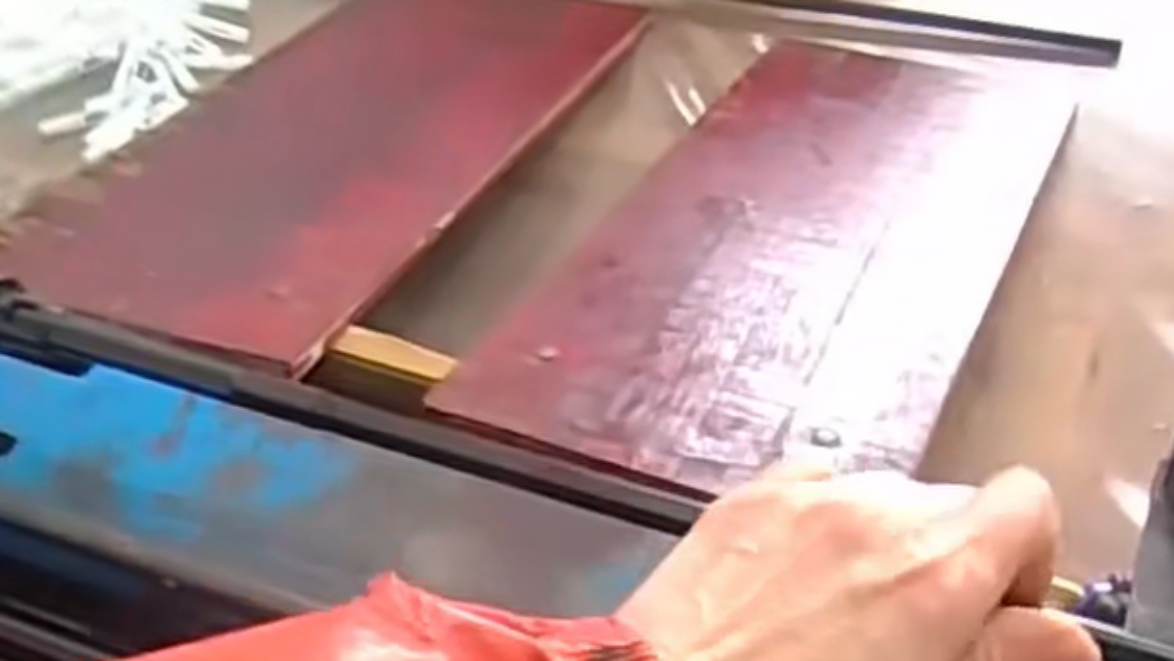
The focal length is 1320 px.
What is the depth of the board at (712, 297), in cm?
57.1
